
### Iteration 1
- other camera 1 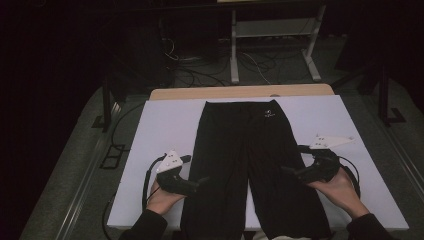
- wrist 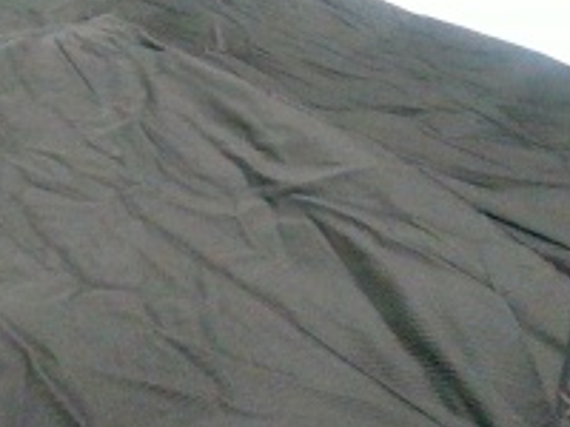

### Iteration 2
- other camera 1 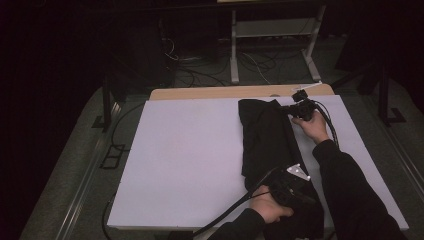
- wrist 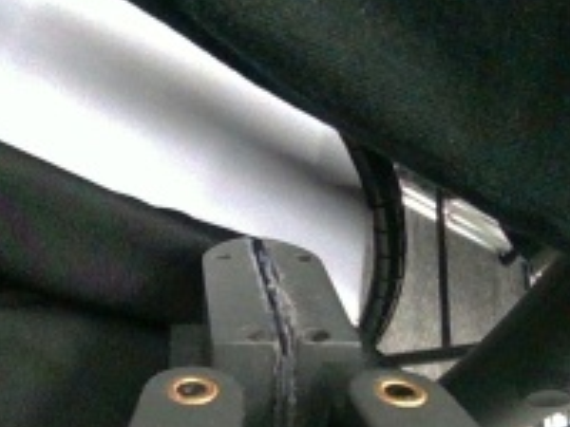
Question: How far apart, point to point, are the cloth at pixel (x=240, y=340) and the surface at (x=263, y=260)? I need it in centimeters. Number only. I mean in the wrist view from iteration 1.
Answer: 3.4

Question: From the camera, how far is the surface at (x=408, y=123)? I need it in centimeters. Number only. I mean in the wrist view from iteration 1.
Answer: 28.1

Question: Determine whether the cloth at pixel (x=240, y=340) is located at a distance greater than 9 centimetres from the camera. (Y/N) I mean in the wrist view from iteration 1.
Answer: Y

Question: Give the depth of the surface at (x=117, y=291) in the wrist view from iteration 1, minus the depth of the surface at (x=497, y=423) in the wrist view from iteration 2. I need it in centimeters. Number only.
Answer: -19.1

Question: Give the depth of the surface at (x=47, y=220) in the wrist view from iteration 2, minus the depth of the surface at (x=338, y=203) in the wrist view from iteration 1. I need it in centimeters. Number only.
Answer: -10.4

